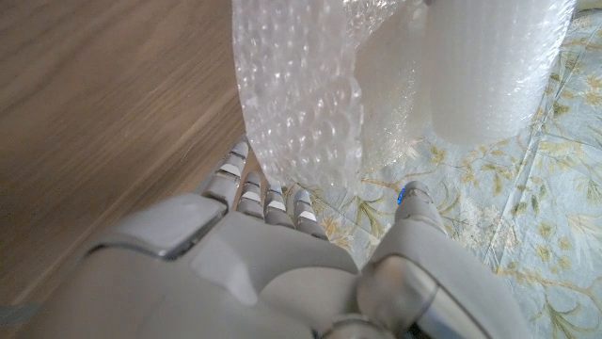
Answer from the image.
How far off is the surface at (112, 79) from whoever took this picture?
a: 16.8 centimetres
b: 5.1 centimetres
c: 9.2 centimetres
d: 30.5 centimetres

a

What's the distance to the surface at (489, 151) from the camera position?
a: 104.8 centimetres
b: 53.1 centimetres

b

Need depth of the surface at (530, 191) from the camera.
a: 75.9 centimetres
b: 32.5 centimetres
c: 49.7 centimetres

c

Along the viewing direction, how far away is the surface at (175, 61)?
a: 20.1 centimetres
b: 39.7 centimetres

a

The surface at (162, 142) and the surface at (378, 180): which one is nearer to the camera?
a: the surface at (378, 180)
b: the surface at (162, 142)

b

